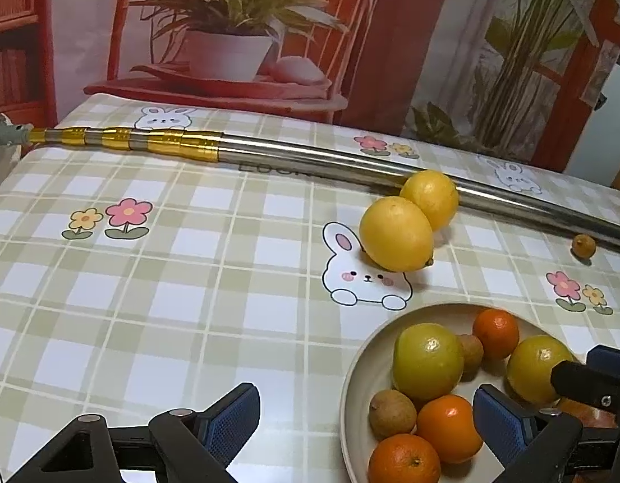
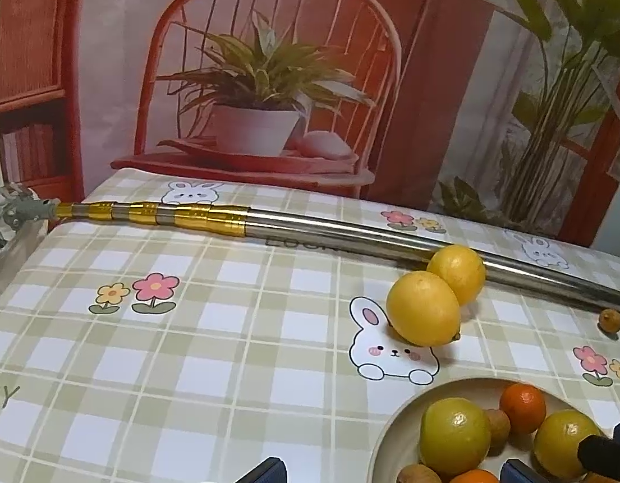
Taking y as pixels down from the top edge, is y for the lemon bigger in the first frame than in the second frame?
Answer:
no
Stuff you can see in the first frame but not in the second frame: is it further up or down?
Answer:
down
